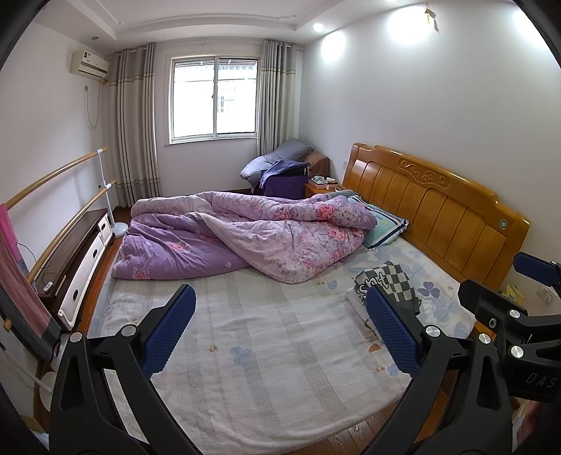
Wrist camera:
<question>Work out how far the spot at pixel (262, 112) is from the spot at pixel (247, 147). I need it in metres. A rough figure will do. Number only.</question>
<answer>0.6</answer>
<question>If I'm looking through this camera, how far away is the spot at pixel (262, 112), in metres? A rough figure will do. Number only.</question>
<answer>3.0</answer>
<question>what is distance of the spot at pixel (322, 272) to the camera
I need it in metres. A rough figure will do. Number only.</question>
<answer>1.2</answer>
